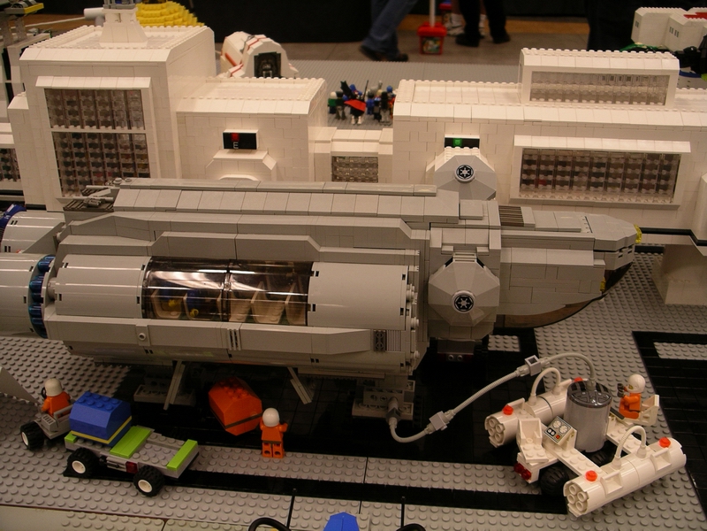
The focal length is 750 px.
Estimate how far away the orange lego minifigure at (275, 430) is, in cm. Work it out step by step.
Endpoints: (274, 408), (270, 457)
Real size ≈ 3.8 cm
Size in pixels = √((274 − 270)² + (457 − 408)²) = 49 px
Distance from the camera = focal length × real size ÷ size in pixels = 750 × 3.8 ÷ 49 = 58.2 cm
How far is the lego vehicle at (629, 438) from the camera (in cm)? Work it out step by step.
Endpoints: (538, 373), (676, 470)
Real size ≈ 12.6 cm
Size in pixels = √((676 − 538)² + (470 − 373)²) = 169 px
Distance from the camera = focal length × real size ÷ size in pixels = 750 × 12.6 ÷ 169 = 55.9 cm
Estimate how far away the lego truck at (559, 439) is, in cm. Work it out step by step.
Endpoints: (515, 467), (658, 397)
Real size ≈ 11.9 cm
Size in pixels = √((658 − 515)² + (467 − 397)²) = 159 px
Distance from the camera = focal length × real size ÷ size in pixels = 750 × 11.9 ÷ 159 = 56.1 cm
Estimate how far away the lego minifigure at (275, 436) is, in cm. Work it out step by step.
Endpoints: (274, 408), (270, 457)
Real size ≈ 3.7 cm
Size in pixels = √((274 − 270)² + (457 − 408)²) = 49 px
Distance from the camera = focal length × real size ÷ size in pixels = 750 × 3.7 ÷ 49 = 56.6 cm
